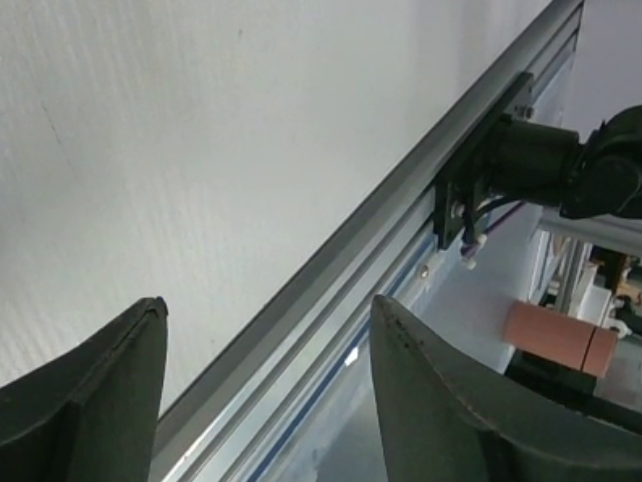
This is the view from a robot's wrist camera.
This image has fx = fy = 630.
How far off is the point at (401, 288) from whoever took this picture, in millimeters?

451 mm

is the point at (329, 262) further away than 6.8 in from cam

Yes

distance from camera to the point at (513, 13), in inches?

20.0 in

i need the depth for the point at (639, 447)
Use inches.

2.6 in

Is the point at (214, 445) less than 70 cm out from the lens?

Yes

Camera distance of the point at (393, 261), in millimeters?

427 mm

